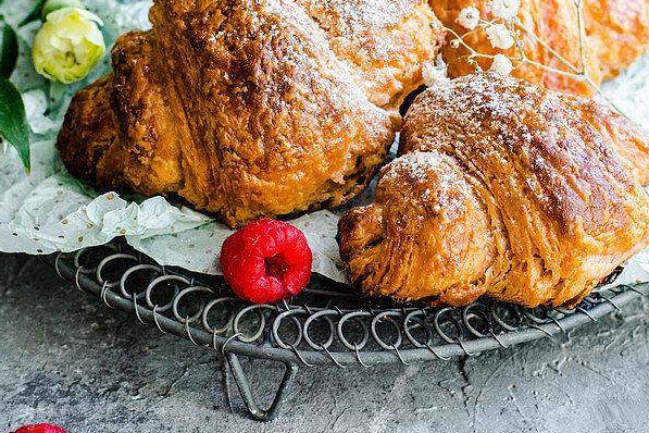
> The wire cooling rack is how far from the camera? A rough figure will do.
Roughly 51 cm
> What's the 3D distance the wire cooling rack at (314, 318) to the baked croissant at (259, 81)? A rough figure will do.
Roughly 6 cm
